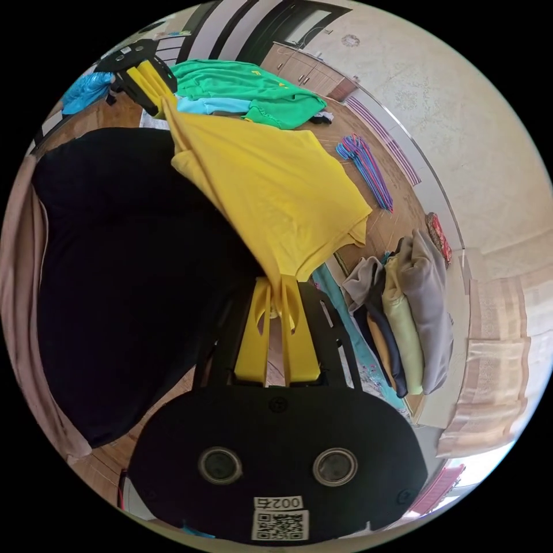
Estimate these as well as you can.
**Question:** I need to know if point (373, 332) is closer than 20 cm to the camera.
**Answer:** nope

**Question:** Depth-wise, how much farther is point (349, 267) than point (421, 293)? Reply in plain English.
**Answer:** Depth difference is 17.0 cm.

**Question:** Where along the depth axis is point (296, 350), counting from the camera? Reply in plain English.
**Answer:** Point (296, 350) sits about 6.8 cm away.

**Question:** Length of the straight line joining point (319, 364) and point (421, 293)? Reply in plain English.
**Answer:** Roughly 21.1 cm in a straight line.

